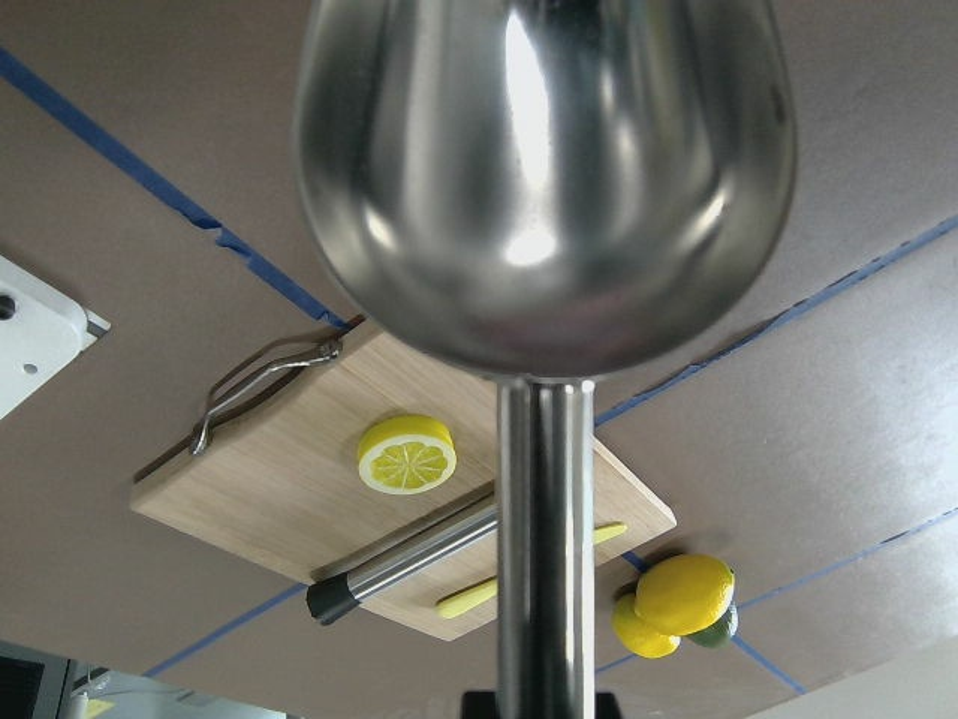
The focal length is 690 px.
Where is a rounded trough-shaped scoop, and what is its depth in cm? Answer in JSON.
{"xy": [547, 186], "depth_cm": 8.6}
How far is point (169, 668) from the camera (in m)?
0.608
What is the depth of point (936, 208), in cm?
39.8
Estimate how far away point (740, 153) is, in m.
0.094
